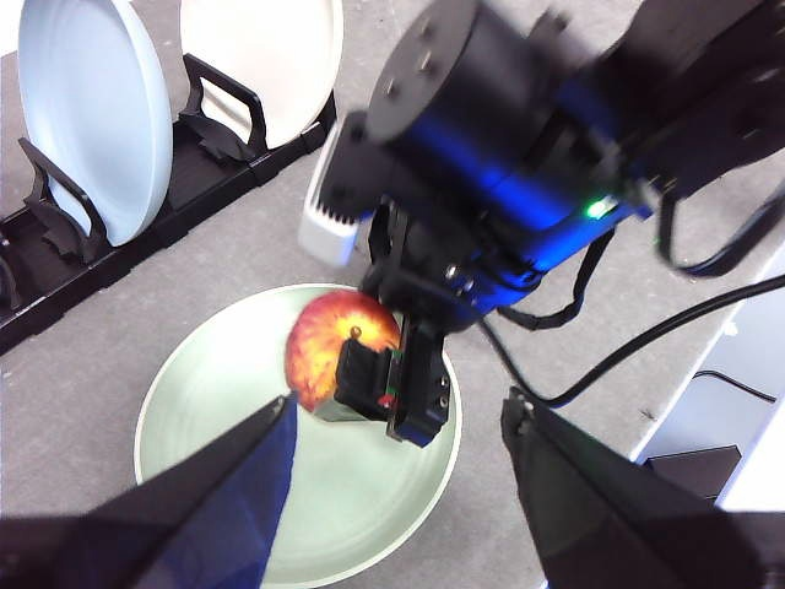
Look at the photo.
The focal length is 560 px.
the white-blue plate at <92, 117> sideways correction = 24.5 centimetres to the left
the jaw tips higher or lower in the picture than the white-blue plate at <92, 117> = lower
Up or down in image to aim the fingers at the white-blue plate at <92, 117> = up
